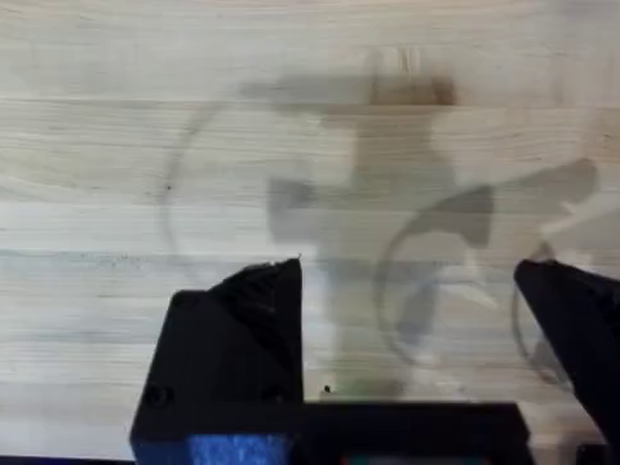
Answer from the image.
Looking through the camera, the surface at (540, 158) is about 0.41 m away.
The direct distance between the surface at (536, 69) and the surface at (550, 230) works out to 0.14 m.
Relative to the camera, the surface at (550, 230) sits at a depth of 0.42 m.
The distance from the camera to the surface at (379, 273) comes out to 0.43 m.
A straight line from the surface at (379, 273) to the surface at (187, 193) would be 0.19 m long.
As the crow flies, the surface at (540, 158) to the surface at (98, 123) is 0.39 m.
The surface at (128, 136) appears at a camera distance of 0.42 m.
